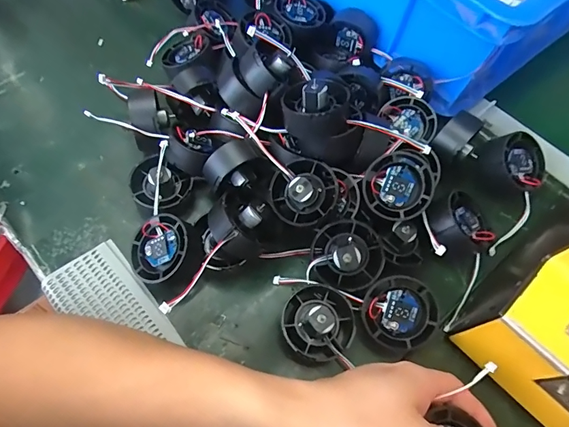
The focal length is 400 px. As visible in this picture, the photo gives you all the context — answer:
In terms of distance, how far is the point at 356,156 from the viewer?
0.344 meters

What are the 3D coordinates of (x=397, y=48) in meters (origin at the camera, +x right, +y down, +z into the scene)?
(0.113, -0.167, 0.417)

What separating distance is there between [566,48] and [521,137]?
17.26 inches

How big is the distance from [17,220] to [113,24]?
0.867 ft

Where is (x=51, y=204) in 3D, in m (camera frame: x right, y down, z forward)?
(-0.204, -0.008, 0.336)

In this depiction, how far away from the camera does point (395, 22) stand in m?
0.403

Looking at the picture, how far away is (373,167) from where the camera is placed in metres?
0.322

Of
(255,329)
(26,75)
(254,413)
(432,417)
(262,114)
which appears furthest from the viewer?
(26,75)

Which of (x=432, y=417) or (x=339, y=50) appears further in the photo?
(x=339, y=50)

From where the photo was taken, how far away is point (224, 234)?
0.961ft

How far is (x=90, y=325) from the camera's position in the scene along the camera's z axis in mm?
248

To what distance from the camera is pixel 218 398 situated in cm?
21.3

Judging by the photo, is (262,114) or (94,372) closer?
(94,372)

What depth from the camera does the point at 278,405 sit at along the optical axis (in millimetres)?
213

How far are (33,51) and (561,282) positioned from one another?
0.508 m

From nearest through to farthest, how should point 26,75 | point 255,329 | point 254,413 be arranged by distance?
1. point 254,413
2. point 255,329
3. point 26,75

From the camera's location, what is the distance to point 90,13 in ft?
1.494

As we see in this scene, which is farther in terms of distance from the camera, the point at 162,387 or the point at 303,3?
the point at 303,3

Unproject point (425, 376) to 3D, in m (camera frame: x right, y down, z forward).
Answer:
(0.083, 0.097, 0.244)

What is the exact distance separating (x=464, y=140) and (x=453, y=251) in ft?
0.310

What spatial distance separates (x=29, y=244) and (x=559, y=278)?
15.01 inches

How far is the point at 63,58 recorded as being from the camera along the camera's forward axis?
41.6 cm

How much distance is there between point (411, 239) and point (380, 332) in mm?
80
